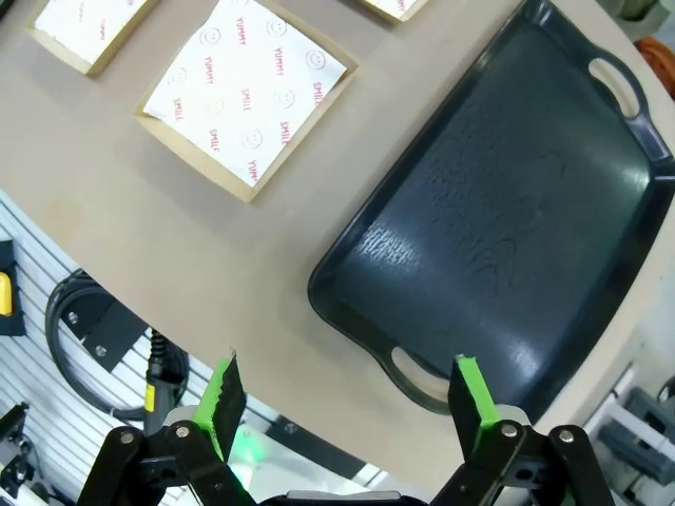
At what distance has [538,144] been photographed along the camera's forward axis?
323 mm

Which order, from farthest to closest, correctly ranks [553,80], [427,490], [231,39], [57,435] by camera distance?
[57,435] > [427,490] > [553,80] > [231,39]

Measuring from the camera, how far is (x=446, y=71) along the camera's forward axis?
310mm

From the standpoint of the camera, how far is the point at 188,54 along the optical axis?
0.871 feet

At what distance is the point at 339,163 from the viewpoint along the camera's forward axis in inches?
12.39

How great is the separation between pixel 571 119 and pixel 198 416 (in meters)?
0.405

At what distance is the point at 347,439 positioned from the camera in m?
0.354

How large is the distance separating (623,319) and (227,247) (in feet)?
1.482

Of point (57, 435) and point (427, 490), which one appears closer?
point (427, 490)

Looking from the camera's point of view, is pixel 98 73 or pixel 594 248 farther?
pixel 594 248

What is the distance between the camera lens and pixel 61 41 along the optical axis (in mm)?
268

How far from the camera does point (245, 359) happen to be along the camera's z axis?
332mm

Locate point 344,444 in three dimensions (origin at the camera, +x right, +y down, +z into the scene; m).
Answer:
(0.006, 0.183, 0.355)

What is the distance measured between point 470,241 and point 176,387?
388 mm

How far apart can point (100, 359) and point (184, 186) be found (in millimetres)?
321

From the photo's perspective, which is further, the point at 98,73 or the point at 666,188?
the point at 666,188

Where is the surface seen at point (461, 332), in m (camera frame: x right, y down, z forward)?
(0.115, 0.066, 0.342)

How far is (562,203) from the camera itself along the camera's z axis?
0.334 meters

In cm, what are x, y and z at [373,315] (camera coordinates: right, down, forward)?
(3.1, 4.7, 33.3)

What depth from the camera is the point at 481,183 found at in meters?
0.323

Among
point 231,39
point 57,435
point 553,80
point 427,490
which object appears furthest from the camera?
point 57,435

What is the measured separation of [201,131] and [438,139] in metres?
0.204

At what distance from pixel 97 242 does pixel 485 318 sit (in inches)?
14.61
